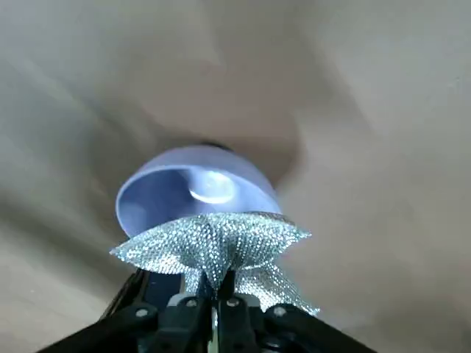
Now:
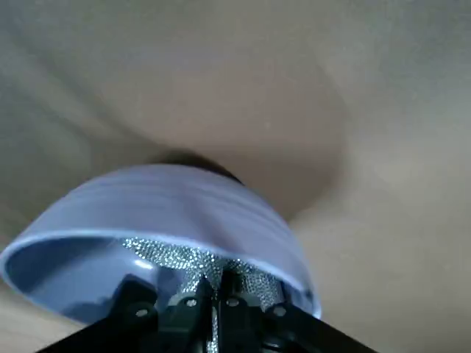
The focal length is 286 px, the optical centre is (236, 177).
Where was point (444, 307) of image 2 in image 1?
[391, 268]
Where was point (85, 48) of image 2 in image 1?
[166, 83]
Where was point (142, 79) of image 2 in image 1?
[193, 99]
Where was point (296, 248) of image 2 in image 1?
[274, 192]
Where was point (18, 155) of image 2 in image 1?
[110, 143]
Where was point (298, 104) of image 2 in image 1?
[275, 114]
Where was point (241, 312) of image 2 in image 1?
on the gripper
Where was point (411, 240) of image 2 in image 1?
[354, 205]
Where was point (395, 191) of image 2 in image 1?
[336, 168]
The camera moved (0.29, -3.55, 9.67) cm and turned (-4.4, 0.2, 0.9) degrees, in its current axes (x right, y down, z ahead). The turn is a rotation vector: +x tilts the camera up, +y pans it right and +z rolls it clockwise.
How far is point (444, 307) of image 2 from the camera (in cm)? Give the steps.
In image 1: (391, 268)
Lens distortion: small
Corrected for the turn = (391, 268) rotated by (4.4, -0.2, -0.9) degrees = (388, 242)
Disparity in y = 242 − 307 = -65 px
Pixels from centre = 242 − 177 = 65 px
Depth = (focal length × move down − pixels from centre × move ahead) ÷ disparity = (286 × (-3.55) − 65 × 9.67) ÷ (-65) = (-1015.3 − 628.55) ÷ (-65) = -1643.85 ÷ (-65) = 25.3 cm
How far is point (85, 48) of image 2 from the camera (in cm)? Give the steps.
In image 1: (166, 83)
Lens distortion: small
Corrected for the turn = (166, 83) rotated by (4.4, -0.2, -0.9) degrees = (161, 59)
Disparity in x = 161 − 85 = 76 px
Pixels from centre = 161 − 236 = -75 px
Depth = (focal length × move right − pixels from centre × move ahead) ÷ disparity = (286 × 0.29 − (-75) × 9.67) ÷ 76 = (82.94 − (-725.25)) ÷ 76 = 808.19 ÷ 76 = 10.6 cm
